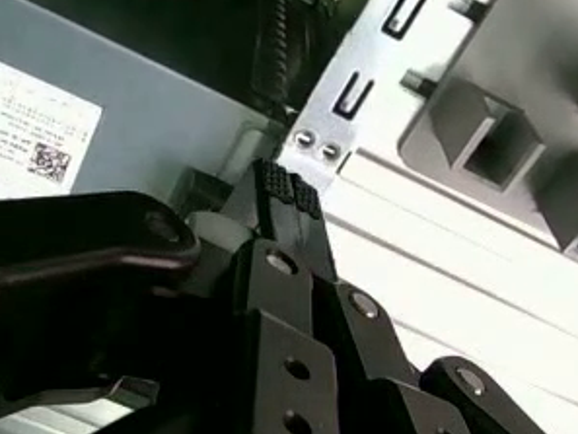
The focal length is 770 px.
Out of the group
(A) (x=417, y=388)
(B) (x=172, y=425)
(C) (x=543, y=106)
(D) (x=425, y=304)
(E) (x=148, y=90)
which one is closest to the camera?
(B) (x=172, y=425)

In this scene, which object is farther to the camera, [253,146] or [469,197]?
[469,197]

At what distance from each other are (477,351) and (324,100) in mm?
297

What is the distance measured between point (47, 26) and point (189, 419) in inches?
5.37

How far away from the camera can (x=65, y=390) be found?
0.102m

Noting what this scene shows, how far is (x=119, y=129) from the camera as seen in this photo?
20.6 cm

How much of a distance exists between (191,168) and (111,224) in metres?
0.107

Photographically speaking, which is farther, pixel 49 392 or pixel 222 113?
pixel 222 113

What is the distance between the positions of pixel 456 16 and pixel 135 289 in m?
0.283

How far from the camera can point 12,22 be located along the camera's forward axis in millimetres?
192

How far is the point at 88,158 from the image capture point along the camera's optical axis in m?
0.210

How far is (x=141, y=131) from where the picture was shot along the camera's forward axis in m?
0.207

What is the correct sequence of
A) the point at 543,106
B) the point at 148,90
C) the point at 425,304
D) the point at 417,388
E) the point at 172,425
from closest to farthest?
the point at 172,425
the point at 417,388
the point at 148,90
the point at 543,106
the point at 425,304

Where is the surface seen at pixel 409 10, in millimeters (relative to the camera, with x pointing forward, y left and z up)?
(178, -27, 46)

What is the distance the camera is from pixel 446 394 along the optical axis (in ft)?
0.384

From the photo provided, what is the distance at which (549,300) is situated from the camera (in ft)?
1.411

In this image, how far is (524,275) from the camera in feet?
1.384

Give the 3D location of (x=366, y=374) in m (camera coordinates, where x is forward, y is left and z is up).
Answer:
(0.108, -0.011, -0.022)

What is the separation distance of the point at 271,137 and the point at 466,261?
23.6cm

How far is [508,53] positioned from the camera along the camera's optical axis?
35.7 centimetres

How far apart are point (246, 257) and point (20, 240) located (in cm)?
3.8

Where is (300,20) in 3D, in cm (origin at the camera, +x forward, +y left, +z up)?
(30.3, -0.4, 7.5)

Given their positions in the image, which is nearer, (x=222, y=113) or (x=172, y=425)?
(x=172, y=425)
